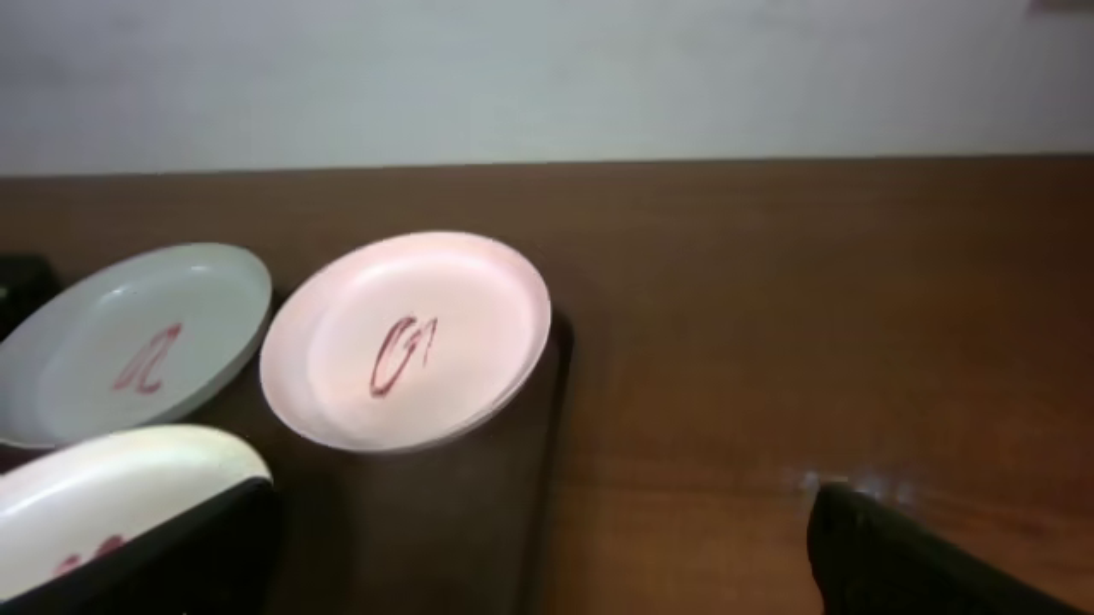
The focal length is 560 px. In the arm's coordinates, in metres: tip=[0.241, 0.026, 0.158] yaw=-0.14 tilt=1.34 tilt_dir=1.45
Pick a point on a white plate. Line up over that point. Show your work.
White plate: at (407, 335)
Going straight down, the gripper lands: below the image
Gap right in the image ≈ -0.106 m
Gap up in the image ≈ 0.231 m
Image right, in the arm's axes = (cos(yaw), sin(yaw)) = (cos(-0.14), sin(-0.14)) = (0.990, -0.140)
Image up, in the arm's axes = (-sin(yaw), cos(yaw)) = (0.140, 0.990)
Move = gap right × image right + gap up × image up = -0.106 × (0.990, -0.140) + 0.231 × (0.140, 0.990) = (-0.073, 0.244) m
New position = tip + move = (0.241, 0.026) + (-0.073, 0.244) = (0.168, 0.270) m
Length of the move = √((-0.073)² + 0.244²) = 0.255 m
Already lined up (within 0.02 m)? 0.255 ≥ 0.02, so no
